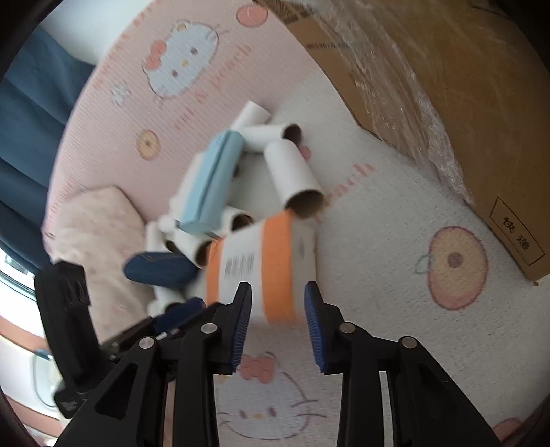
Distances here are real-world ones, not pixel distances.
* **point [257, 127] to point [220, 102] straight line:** 12.3 cm
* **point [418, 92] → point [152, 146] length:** 46.3 cm
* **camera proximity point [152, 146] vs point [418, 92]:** point [418, 92]
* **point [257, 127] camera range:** 30.5 cm
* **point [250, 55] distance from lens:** 30.6 cm
